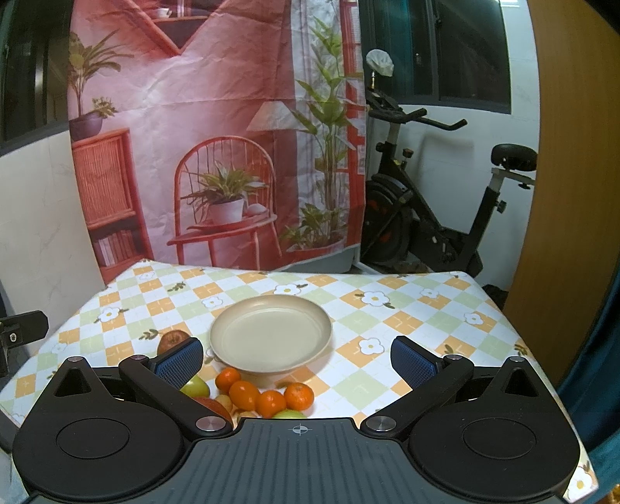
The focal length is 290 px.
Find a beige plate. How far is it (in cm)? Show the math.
Pixel: (274, 333)
Opposite edges: (210, 333), (331, 333)
Size in pixels = 331 − 210 = 121 px
Physical size ≈ 19.4 cm
Distance from the camera = focal length × physical size / size in pixels = 290 × 19.4 / 121 = 46.5 cm
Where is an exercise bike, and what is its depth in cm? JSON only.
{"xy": [401, 225], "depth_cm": 137.7}
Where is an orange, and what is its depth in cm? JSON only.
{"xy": [272, 401], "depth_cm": 31.1}
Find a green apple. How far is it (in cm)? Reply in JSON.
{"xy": [201, 387], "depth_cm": 32.7}
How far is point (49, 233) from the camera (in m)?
0.908
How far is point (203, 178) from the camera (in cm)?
96.6
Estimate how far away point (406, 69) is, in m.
1.437
